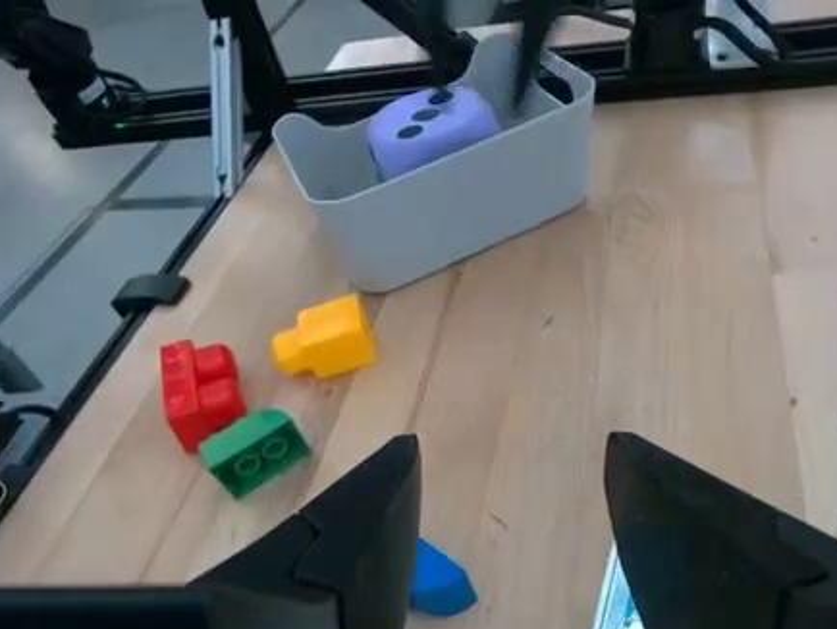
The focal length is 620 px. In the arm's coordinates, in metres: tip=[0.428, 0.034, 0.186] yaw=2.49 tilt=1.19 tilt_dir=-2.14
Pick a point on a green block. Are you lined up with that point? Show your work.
Green block: pixel (251, 452)
Spot straight below the gripper: below the picture
Offset right in the picture ~ -0.144 m
Offset up in the picture ~ 0.131 m
Picture right, in the arm's axes = (cos(yaw), sin(yaw)) = (cos(2.49), sin(2.49)) = (-0.795, 0.606)
Picture up, in the arm's axes = (-sin(yaw), cos(yaw)) = (-0.606, -0.795)
Move = offset right * picture right + offset up * picture up = -0.144 * (-0.795, 0.606) + 0.131 * (-0.606, -0.795) = (0.035, -0.191) m
Target = tip + move = (0.428, 0.034) + (0.035, -0.191) = (0.463, -0.157) m
Distance to move = sqrt(0.035**2 + (-0.191)**2) = 0.194 m
Lined up (within 0.02 m)? 0.194 >= 0.02, so no
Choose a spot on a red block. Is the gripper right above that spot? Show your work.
Red block: pixel (205, 404)
Spot straight below the gripper: below the picture
Offset right in the picture ~ -0.178 m
Offset up in the picture ~ 0.166 m
Picture right, in the arm's axes = (cos(yaw), sin(yaw)) = (cos(2.49), sin(2.49)) = (-0.795, 0.606)
Picture up, in the arm's axes = (-sin(yaw), cos(yaw)) = (-0.606, -0.795)
Move = offset right * picture right + offset up * picture up = -0.178 * (-0.795, 0.606) + 0.166 * (-0.606, -0.795) = (0.041, -0.240) m
Target = tip + move = (0.428, 0.034) + (0.041, -0.240) = (0.469, -0.206) m
Distance to move = sqrt(0.041**2 + (-0.240)**2) = 0.243 m
Lined up (within 0.02 m)? 0.243 >= 0.02, so no
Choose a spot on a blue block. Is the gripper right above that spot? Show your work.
Blue block: pixel (444, 597)
Spot straight below the gripper: below the picture
Offset right in the picture ~ -0.044 m
Offset up in the picture ~ 0.049 m
Picture right, in the arm's axes = (cos(yaw), sin(yaw)) = (cos(2.49), sin(2.49)) = (-0.795, 0.606)
Picture up, in the arm's axes = (-sin(yaw), cos(yaw)) = (-0.606, -0.795)
Move = offset right * picture right + offset up * picture up = -0.044 * (-0.795, 0.606) + 0.049 * (-0.606, -0.795) = (0.005, -0.066) m
Target = tip + move = (0.428, 0.034) + (0.005, -0.066) = (0.433, -0.032) m
Distance to move = sqrt(0.005**2 + (-0.066)**2) = 0.066 m
Lined up (within 0.02 m)? 0.066 >= 0.02, so no
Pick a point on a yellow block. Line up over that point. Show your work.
Yellow block: pixel (324, 348)
Spot straight below the gripper: below the picture
Offset right in the picture ~ -0.113 m
Offset up in the picture ~ 0.199 m
Picture right, in the arm's axes = (cos(yaw), sin(yaw)) = (cos(2.49), sin(2.49)) = (-0.795, 0.606)
Picture up, in the arm's axes = (-sin(yaw), cos(yaw)) = (-0.606, -0.795)
Move = offset right * picture right + offset up * picture up = -0.113 * (-0.795, 0.606) + 0.199 * (-0.606, -0.795) = (-0.031, -0.227) m
Target = tip + move = (0.428, 0.034) + (-0.031, -0.227) = (0.397, -0.193) m
Distance to move = sqrt((-0.031)**2 + (-0.227)**2) = 0.229 m
Lined up to begin with (within 0.02 m)? 0.229 >= 0.02, so no
